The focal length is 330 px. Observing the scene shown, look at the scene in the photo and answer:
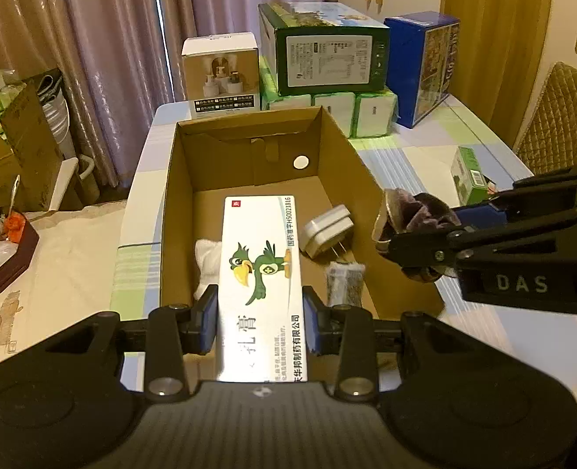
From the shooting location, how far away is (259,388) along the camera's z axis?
0.063 metres

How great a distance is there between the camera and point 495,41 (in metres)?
0.714

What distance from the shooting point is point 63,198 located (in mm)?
1028

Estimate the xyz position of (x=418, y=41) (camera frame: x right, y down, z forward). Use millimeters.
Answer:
(257, -358, 507)

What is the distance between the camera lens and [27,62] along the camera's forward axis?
109.4 centimetres

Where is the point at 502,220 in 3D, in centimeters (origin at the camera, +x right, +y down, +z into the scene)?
(11.7, -0.6, 15.1)

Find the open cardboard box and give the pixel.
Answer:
(183, 180)

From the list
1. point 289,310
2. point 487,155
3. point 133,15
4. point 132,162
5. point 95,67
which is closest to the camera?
point 289,310

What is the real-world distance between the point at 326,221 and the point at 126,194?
62.46 inches

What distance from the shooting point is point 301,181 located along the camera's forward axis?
522mm

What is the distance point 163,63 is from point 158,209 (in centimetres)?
119.1

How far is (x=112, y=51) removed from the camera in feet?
3.966

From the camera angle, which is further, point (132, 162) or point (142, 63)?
point (132, 162)

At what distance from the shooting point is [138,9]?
3.594 ft

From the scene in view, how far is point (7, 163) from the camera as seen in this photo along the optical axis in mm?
735

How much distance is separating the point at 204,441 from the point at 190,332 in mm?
57

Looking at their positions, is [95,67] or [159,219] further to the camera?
[95,67]

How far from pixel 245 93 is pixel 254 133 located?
151mm
